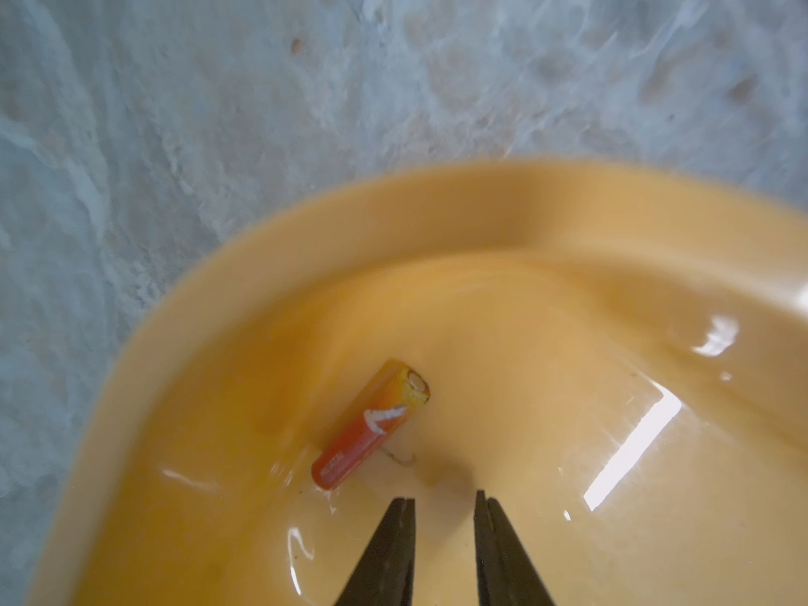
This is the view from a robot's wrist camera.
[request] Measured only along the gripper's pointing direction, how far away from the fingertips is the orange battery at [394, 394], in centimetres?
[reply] 1.6 centimetres
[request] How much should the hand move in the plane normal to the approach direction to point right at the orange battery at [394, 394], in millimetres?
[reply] 16 millimetres to the left and 24 millimetres up
